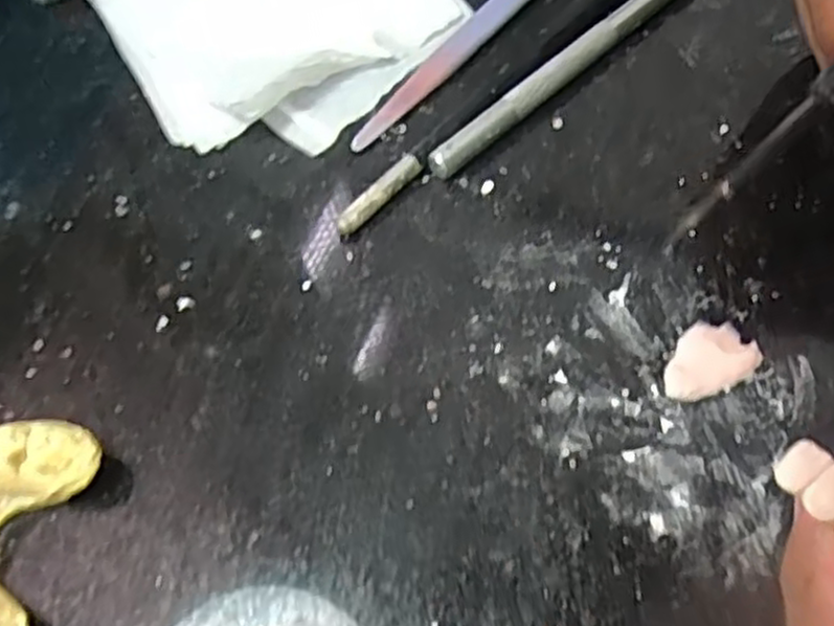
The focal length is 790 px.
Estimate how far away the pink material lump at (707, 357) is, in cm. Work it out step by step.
Endpoints: (667, 362), (762, 362)
Real size ≈ 2.2 cm
Size in pixels = 762 - 667 = 95 px
Depth = focal length · real size / size in pixels = 790 · 2.2 / 95 = 18.3 cm
